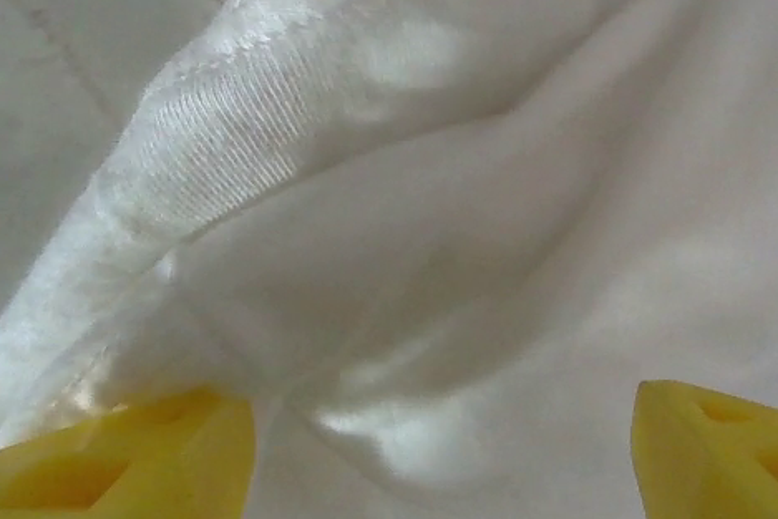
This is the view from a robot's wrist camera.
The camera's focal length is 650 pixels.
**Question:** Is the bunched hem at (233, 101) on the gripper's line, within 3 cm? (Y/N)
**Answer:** N

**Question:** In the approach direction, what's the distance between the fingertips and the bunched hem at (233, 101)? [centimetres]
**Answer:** approximately 1.5 cm

